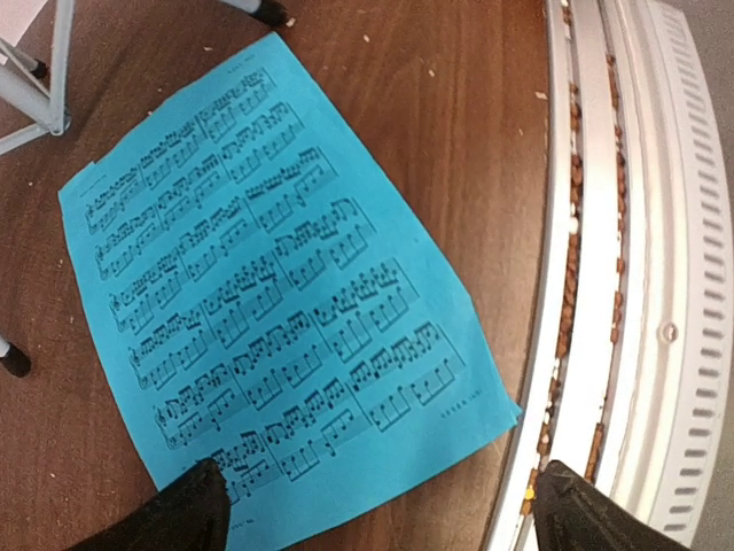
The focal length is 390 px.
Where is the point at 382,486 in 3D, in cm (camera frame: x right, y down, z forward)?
(0.3, 9.6, 17.0)

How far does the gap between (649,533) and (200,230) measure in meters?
0.236

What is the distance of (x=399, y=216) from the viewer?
0.641 feet

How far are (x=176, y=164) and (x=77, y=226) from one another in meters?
0.097

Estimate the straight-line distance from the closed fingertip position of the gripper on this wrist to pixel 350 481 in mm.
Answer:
91

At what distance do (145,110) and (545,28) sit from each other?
0.300 meters

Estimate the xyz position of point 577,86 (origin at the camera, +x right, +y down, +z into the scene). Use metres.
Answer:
(0.127, -0.127, 0.200)

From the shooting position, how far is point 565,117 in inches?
7.73

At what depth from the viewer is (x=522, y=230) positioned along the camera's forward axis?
0.615ft

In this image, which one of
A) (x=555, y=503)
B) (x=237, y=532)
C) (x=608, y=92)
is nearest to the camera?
(x=555, y=503)

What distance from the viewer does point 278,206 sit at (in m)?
0.207

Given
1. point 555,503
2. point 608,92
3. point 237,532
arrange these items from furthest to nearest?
point 608,92, point 237,532, point 555,503

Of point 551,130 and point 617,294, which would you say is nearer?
point 617,294

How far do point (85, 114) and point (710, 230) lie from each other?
0.479m

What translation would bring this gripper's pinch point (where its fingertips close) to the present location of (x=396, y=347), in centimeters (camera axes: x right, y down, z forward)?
(0.8, -2.4, 9.0)

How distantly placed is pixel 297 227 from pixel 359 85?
0.324 feet

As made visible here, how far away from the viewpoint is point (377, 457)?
0.569 feet

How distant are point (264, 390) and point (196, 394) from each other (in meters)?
0.041

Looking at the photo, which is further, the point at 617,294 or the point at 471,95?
the point at 471,95

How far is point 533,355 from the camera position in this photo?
0.577 feet

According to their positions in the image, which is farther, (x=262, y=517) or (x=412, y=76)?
(x=412, y=76)

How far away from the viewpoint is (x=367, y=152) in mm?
205

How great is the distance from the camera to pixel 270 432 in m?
0.183

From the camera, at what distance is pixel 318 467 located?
176mm

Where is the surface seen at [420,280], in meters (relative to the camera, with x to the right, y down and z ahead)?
(0.021, -0.003, 0.189)

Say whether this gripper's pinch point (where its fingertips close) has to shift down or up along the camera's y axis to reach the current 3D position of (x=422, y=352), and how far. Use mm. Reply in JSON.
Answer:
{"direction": "up", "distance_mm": 22}

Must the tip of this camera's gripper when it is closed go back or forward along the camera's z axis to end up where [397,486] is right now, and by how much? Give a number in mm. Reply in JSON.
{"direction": "forward", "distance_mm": 76}
